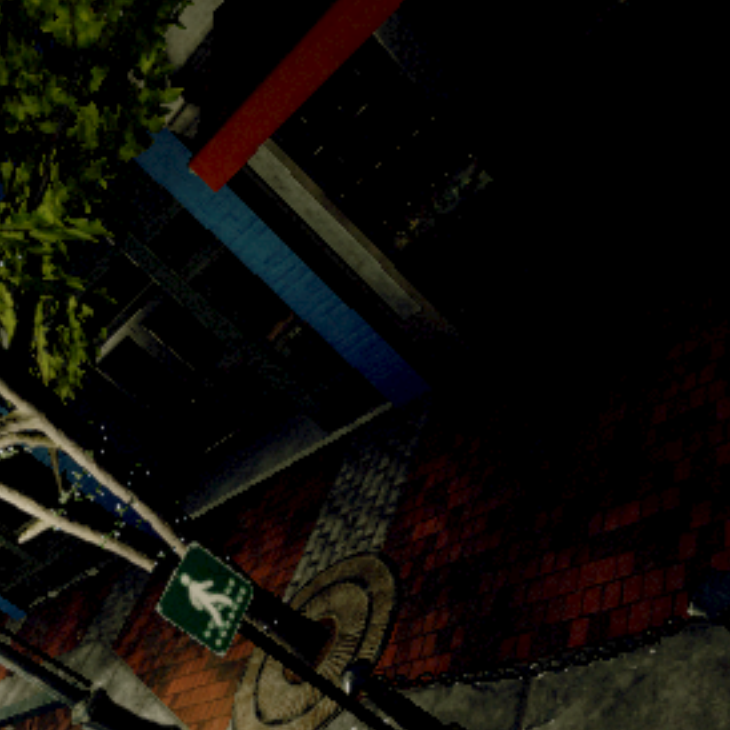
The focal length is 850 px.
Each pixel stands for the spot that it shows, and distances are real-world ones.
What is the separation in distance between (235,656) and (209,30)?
511 cm

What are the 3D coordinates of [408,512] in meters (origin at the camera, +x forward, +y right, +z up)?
(6.92, 0.36, -1.25)

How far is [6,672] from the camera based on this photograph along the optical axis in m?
13.0

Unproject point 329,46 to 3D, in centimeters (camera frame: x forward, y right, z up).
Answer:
(503, -20, 172)

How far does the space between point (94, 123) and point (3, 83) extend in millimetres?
475

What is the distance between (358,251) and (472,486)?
2643 mm

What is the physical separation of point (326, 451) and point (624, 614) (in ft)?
17.3

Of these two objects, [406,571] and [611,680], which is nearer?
[611,680]

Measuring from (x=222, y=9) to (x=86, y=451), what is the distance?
336 cm

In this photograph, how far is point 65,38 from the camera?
4.55 meters

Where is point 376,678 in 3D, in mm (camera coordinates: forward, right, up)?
(4207, 61, -1625)

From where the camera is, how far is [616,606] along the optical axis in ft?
14.6

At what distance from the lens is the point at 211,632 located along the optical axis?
367 cm

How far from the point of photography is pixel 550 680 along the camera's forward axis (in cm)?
437

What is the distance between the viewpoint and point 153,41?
14.9ft

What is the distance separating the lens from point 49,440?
5.64 metres

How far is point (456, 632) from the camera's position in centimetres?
529

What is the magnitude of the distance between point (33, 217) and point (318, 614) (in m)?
4.44

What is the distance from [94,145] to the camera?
480cm
